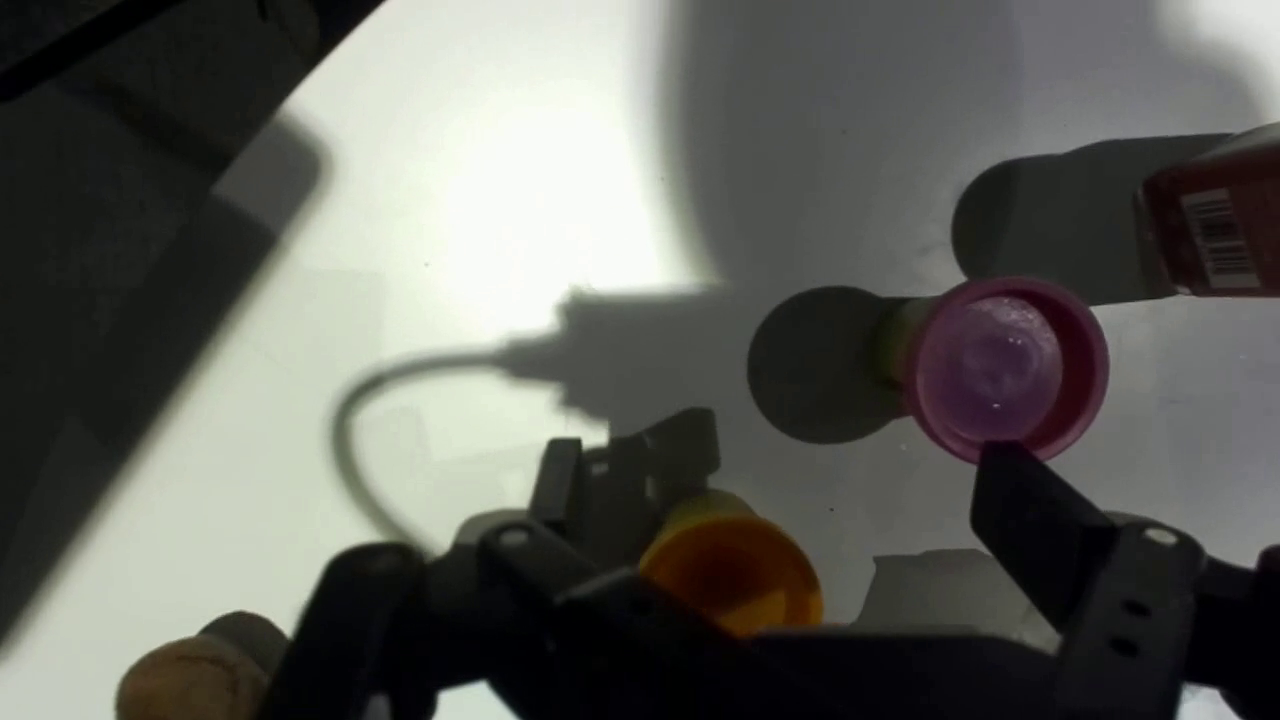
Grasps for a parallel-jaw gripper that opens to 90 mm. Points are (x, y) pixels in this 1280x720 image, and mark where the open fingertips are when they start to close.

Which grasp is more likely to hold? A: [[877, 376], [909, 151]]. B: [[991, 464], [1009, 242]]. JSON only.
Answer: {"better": "B", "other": "finger_hits_object"}

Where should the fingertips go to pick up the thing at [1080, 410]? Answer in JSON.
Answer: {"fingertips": [[927, 473], [990, 239]]}

